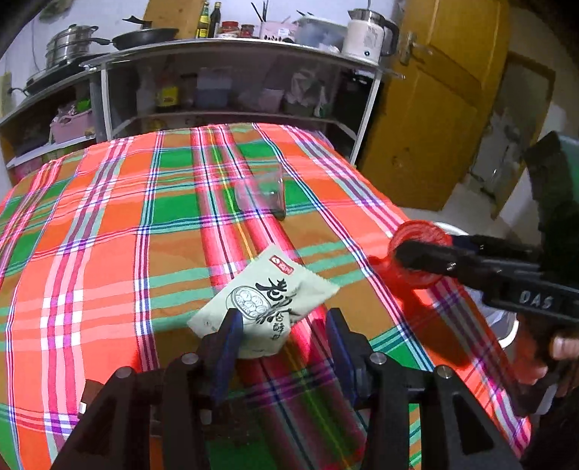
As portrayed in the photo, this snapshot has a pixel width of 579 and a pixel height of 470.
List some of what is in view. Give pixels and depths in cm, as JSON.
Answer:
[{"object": "pale-green snack packet", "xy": [265, 295], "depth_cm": 13.5}, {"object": "plaid-clothed table", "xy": [100, 231], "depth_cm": 15.0}]

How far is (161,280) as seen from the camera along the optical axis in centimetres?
13.3

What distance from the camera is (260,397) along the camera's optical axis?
95 millimetres

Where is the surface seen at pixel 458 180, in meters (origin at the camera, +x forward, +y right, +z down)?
(1.271, 1.170, -0.404)

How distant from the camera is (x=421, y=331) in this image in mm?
139

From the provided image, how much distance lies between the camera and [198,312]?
123 millimetres

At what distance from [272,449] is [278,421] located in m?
0.02

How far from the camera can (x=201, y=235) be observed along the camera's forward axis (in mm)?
171

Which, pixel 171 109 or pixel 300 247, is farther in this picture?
pixel 171 109

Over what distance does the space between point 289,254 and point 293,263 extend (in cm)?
1.4

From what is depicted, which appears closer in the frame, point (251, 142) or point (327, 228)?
point (327, 228)

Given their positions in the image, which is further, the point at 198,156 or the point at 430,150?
the point at 430,150

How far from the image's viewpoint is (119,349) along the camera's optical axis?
9.3 centimetres

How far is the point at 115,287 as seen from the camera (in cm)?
11.9

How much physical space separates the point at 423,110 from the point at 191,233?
122.1 centimetres

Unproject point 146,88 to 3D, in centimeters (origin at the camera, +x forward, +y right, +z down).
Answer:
(74.6, -63.5, -68.3)

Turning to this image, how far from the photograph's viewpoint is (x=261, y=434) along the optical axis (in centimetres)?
8.1

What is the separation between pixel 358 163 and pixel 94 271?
118.7 cm
